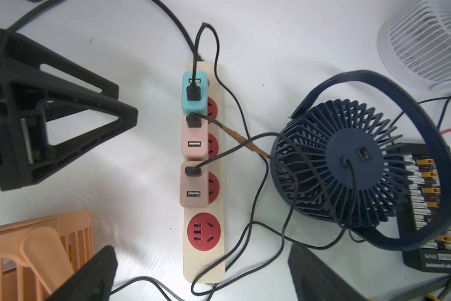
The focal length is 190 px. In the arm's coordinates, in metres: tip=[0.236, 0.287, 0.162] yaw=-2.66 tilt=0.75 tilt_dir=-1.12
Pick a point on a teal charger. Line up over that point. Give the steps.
Teal charger: pixel (189, 106)
Going straight down, the gripper lands at: (199, 229)
Gap right in the image ≈ -0.011 m
Gap up in the image ≈ 0.112 m
Image right, in the arm's axes = (cos(yaw), sin(yaw)) = (cos(-2.66), sin(-2.66)) = (-0.886, -0.463)
Image up, in the arm's axes = (-sin(yaw), cos(yaw)) = (0.463, -0.886)
Move = gap right × image right + gap up × image up = -0.011 × (-0.886, -0.463) + 0.112 × (0.463, -0.886) = (0.062, -0.094) m
Goal = tip + move = (0.236, 0.287) + (0.062, -0.094) = (0.298, 0.193) m
Length of the move = √(0.062² + (-0.094)²) = 0.113 m
Already lined up (within 0.02 m)? 0.113 ≥ 0.02, so no
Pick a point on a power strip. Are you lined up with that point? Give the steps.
Power strip: pixel (199, 259)
Going straight down, the gripper lands at: (199, 229)
Gap right in the image ≈ 0.000 m
Gap up in the image ≈ -0.028 m
Image right, in the arm's axes = (cos(yaw), sin(yaw)) = (cos(-2.66), sin(-2.66)) = (-0.886, -0.463)
Image up, in the arm's axes = (-sin(yaw), cos(yaw)) = (0.463, -0.886)
Move = gap right × image right + gap up × image up = 0.000 × (-0.886, -0.463) + (-0.028) × (0.463, -0.886) = (-0.013, 0.025) m
Goal = tip + move = (0.236, 0.287) + (-0.013, 0.025) = (0.223, 0.312) m
Length of the move = √((-0.013)² + 0.025²) = 0.028 m
Lined up (within 0.02 m)? 0.028 ≥ 0.02, so no
